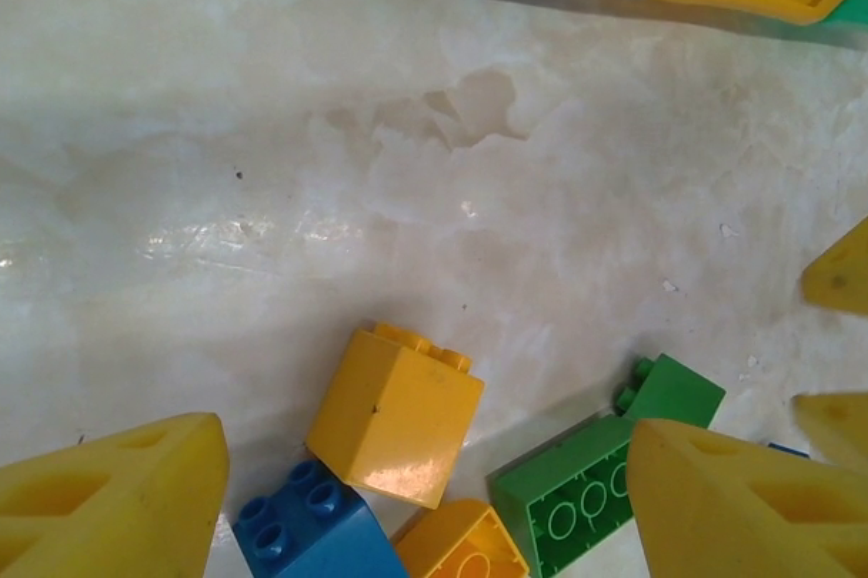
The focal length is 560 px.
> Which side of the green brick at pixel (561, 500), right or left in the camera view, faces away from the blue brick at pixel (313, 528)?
Right.
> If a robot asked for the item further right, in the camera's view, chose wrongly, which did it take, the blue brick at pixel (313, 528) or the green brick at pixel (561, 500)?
The blue brick.
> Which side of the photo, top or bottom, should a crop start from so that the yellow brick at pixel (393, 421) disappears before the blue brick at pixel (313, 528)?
Top.
